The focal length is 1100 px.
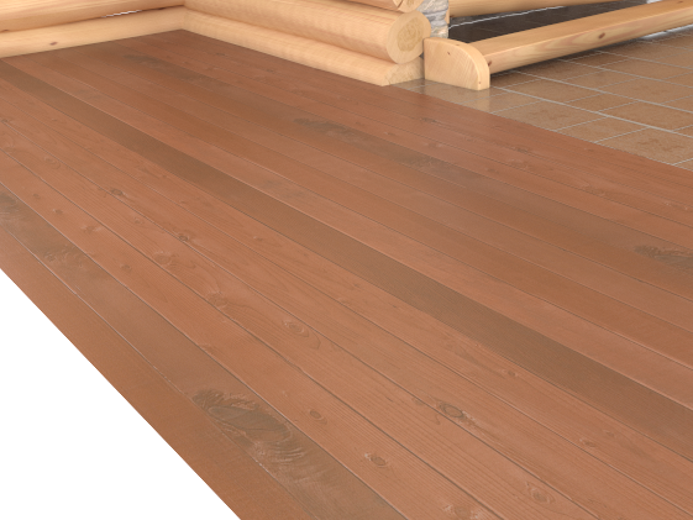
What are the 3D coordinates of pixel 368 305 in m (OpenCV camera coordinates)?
(0.08, 0.17, 4.01)

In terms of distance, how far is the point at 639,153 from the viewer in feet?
18.2

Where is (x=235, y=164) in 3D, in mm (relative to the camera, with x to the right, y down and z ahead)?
(-583, -498, 5703)

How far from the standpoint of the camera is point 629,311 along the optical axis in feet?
12.7

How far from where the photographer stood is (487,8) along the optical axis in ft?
25.1

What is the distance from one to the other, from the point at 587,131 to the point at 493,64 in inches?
50.4

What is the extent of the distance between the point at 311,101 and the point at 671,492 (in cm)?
442

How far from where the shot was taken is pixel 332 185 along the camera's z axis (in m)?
5.30

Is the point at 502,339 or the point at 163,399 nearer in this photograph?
the point at 163,399

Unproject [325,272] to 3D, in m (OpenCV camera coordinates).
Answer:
(-0.08, 0.05, 4.32)

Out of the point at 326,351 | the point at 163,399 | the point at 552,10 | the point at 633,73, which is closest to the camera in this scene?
the point at 163,399

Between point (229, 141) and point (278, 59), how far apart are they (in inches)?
84.4

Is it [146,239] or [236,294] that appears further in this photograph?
[146,239]

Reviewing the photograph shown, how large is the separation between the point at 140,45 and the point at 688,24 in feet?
14.1

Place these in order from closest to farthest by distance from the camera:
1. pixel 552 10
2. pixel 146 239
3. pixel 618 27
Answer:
pixel 146 239 < pixel 618 27 < pixel 552 10

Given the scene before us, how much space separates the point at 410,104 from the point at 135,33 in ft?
11.7

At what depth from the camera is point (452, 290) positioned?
13.5 ft

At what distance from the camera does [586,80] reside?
701cm

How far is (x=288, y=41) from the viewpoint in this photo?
8100mm

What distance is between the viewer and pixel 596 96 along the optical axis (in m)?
6.62

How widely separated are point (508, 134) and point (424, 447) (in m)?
3.18

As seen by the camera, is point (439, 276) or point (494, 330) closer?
point (494, 330)

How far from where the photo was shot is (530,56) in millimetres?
7251
